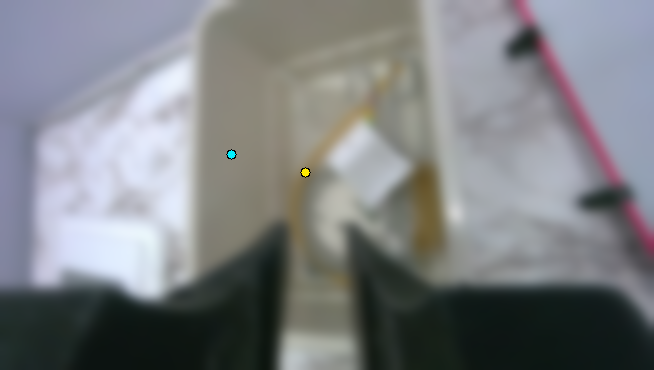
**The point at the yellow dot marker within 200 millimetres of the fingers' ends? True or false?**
False

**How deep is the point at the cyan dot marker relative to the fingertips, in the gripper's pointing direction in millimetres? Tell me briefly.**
It's 148 millimetres.

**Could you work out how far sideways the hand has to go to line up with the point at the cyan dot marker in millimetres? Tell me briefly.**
About 87 millimetres left, I think.

